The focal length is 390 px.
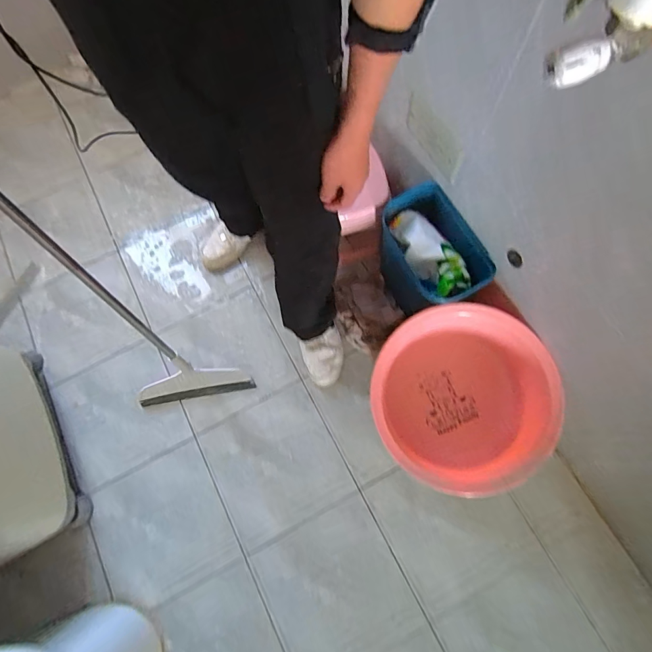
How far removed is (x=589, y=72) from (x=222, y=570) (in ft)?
3.408

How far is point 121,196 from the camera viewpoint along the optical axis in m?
1.194

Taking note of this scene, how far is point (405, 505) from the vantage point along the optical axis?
0.899 m

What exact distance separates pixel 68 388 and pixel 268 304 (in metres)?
0.549

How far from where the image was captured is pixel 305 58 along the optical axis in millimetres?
410

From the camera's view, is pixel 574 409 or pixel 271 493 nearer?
pixel 574 409

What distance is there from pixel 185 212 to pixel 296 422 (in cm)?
70.1

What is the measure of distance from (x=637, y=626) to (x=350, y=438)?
673mm

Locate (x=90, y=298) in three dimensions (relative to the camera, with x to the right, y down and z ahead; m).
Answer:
(-0.645, -0.076, 1.076)

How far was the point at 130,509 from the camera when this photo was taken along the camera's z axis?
36.11 inches

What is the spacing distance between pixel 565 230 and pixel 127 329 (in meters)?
1.006

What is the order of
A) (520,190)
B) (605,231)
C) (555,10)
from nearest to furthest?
(555,10) → (605,231) → (520,190)

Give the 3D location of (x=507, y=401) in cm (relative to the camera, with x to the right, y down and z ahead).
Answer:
(39.2, 16.3, 85.1)

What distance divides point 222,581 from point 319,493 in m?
0.278

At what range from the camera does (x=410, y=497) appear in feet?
2.959

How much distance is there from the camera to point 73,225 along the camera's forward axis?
1.168 metres

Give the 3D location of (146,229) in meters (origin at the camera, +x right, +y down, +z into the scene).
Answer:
(-0.522, -0.283, 1.146)

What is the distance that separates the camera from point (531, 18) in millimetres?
486

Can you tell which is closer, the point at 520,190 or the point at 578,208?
the point at 578,208

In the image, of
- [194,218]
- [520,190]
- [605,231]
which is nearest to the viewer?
[605,231]

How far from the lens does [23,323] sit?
1.068 meters

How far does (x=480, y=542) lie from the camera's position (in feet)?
2.860
